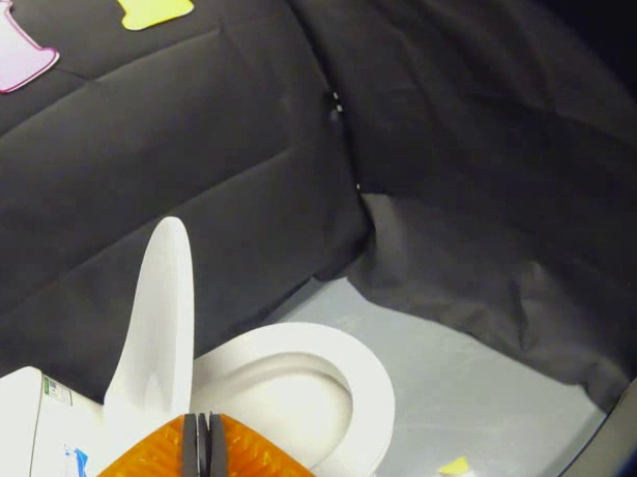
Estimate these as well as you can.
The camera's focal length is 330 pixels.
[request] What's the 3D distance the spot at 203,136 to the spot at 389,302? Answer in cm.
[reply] 93
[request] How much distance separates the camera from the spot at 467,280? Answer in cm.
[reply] 106
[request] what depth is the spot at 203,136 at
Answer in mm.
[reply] 762
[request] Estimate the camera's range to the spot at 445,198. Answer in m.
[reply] 0.95
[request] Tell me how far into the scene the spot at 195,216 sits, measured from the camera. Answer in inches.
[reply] 33
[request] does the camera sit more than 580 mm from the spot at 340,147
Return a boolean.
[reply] True
